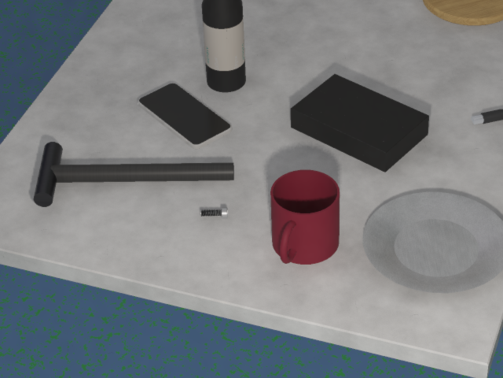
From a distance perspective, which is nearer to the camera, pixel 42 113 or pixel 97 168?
pixel 97 168

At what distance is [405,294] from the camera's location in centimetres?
174.7

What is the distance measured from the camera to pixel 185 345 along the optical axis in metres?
2.89

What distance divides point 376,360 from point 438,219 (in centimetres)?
104.6

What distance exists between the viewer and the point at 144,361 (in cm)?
286.4

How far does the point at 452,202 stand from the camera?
1.86 metres

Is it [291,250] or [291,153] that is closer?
[291,250]

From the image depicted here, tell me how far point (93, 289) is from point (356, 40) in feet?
3.60

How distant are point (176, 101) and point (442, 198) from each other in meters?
0.44

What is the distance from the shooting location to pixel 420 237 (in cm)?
182.0

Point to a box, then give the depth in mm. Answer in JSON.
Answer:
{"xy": [360, 122], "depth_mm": 1957}

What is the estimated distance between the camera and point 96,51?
217.6 cm

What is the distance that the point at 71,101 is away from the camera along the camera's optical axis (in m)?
2.08

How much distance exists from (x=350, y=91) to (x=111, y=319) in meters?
1.13

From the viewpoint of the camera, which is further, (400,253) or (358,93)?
(358,93)

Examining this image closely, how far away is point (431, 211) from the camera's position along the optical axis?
185.1 cm

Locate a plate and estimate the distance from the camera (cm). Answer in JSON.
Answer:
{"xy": [435, 242], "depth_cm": 181.2}

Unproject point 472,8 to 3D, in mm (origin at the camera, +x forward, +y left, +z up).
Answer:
(2207, -355, 289)

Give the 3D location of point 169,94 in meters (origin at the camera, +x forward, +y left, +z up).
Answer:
(2.071, 0.123, 0.142)
